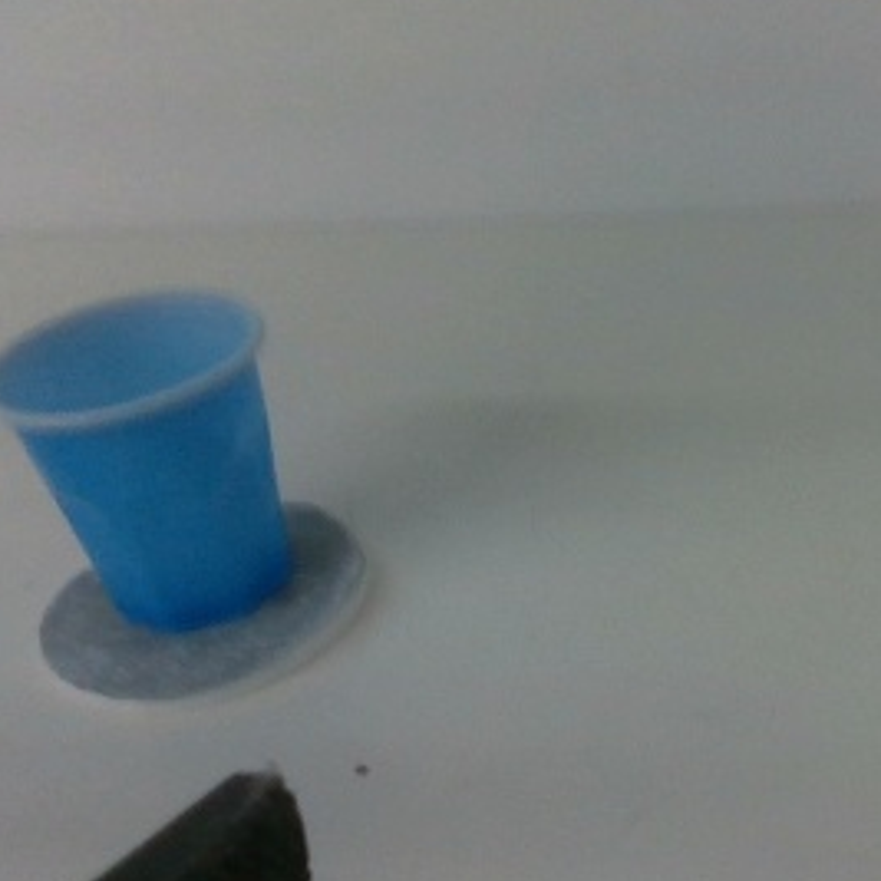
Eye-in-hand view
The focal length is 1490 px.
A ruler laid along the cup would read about 8.9 cm.
